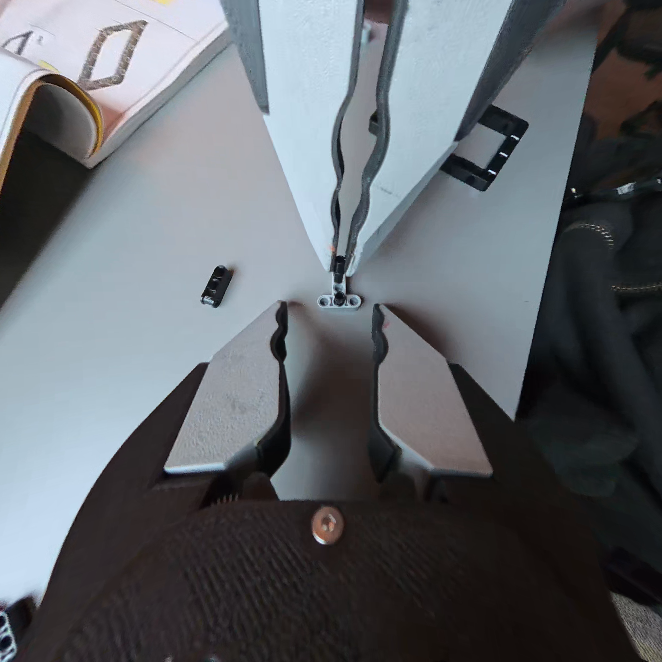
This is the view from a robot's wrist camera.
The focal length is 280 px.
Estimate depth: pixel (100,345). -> 0.150 metres.
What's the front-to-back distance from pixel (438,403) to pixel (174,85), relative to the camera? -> 0.113 metres.
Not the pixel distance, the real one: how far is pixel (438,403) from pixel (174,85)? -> 0.261 metres.
